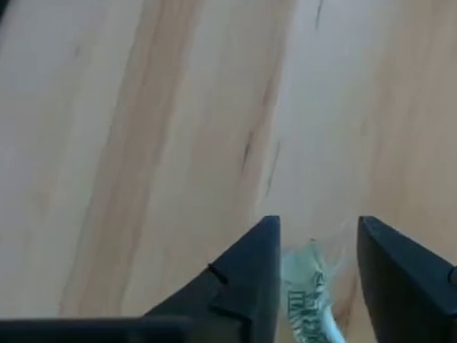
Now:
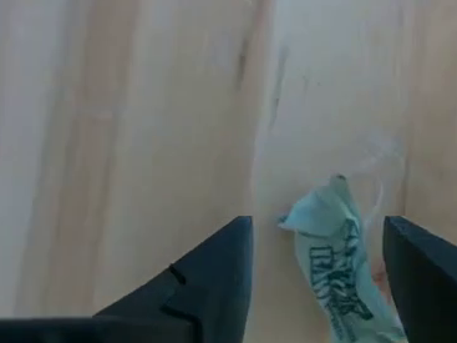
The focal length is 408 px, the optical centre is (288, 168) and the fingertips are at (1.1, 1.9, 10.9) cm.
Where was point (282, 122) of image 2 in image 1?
[273, 196]
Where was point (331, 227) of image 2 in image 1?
[305, 277]
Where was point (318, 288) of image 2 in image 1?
[293, 321]
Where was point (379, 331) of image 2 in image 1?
out of view
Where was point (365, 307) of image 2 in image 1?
[326, 338]
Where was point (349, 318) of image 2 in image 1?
out of view
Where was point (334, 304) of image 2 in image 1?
[304, 335]
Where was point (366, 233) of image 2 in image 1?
[330, 282]
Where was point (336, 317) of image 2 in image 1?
out of view
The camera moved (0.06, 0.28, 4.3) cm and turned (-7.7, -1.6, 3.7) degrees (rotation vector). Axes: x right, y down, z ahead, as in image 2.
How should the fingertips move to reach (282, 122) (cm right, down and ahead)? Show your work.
Same point in image 1: (273, 196)
Lens distortion: small
Without the rotation = (273, 196) rotated by (7.7, 1.6, -3.7) degrees = (284, 142)
Shift in y = 142 - 122 = 20 px
Pixels from centre = 142 - 168 = -26 px
Depth = (focal length * move down - pixels from centre * move ahead) / shift = (408 * 0.28 - (-26) * 4.3) / 20 = (114.24 - (-111.8)) / 20 = 226.04 / 20 = 11.3 cm
Right of the camera = (x - centre x) * depth / focal length = (282 - 288) * 11.3 / 408 = -0.2 cm
Down from the camera = (y - centre y) * depth / focal length = (122 - 168) * 11.3 / 408 = -1.3 cm
Offset = (right, down, depth) - fingertips = (-0.2, -1.3, 11.3) - (1.1, 1.9, 10.9) = (-1.3, -3.2, 0.4) cm
Between the fingers? no
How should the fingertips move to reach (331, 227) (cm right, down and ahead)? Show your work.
Same point in image 1: (305, 277)
Lens distortion: small
Without the rotation = (305, 277) rotated by (7.7, 1.6, -3.7) degrees = (321, 218)
Shift in x = 321 - 331 = -10 px
Pixels from centre = 321 - 288 = 33 px
Depth = (focal length * move right - pixels from centre * move ahead) / shift = (408 * 0.06 - 33 * 4.3) / (-10) = (24.48 - 141.9) / (-10) = -117.42 / (-10) = 11.7 cm
Right of the camera = (x - centre x) * depth / focal length = (331 - 288) * 11.7 / 408 = 1.2 cm
Down from the camera = (y - centre y) * depth / focal length = (227 - 168) * 11.7 / 408 = 1.7 cm
Offset = (right, down, depth) - fingertips = (1.2, 1.7, 11.7) - (1.1, 1.9, 10.9) = (0.1, -0.2, 0.8) cm
Between the fingers? maybe
